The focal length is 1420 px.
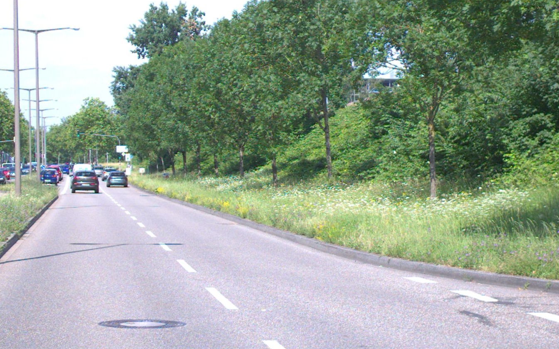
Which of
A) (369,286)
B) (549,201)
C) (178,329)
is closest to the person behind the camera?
(178,329)

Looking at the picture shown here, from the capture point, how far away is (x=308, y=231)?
31.4 metres

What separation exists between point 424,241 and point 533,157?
49.7ft

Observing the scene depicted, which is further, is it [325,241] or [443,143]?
[443,143]

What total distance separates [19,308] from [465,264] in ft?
26.6

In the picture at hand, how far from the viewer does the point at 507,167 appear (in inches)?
1607

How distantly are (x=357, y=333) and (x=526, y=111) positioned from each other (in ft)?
94.5

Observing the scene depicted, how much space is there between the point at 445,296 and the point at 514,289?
1615 millimetres

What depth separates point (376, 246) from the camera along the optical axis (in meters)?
25.1

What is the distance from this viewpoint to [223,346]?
11.9m

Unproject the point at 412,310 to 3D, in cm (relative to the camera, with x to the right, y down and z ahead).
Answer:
(142, 145, 1524)

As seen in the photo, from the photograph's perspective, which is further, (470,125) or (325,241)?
(470,125)

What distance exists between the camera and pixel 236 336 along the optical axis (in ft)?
41.7

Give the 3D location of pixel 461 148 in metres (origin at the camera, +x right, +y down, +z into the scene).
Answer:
(5.64, -0.79, 44.12)

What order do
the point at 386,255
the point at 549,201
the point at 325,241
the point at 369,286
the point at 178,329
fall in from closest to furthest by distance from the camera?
the point at 178,329 → the point at 369,286 → the point at 386,255 → the point at 325,241 → the point at 549,201

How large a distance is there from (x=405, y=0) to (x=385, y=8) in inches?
37.6

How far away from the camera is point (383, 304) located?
1591cm

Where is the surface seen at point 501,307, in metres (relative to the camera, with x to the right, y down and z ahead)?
(2.45, 1.46, 15.73)

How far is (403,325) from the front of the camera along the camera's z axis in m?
13.8

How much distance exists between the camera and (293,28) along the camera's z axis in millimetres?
49716

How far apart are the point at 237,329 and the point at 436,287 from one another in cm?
586

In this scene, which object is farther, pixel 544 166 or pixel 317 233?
pixel 544 166

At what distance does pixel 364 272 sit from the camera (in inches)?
828
